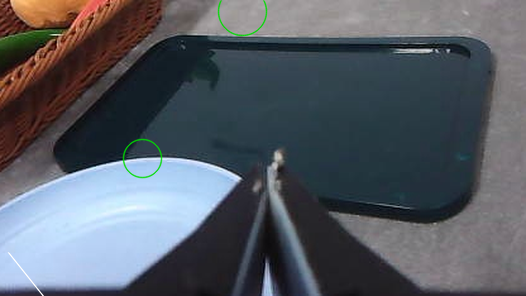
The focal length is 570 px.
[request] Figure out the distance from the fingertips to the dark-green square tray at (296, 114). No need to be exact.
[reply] 24cm
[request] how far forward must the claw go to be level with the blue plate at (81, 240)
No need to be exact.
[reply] 16cm
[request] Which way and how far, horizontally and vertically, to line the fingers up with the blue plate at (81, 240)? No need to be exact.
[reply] Left by 10cm, down by 13cm
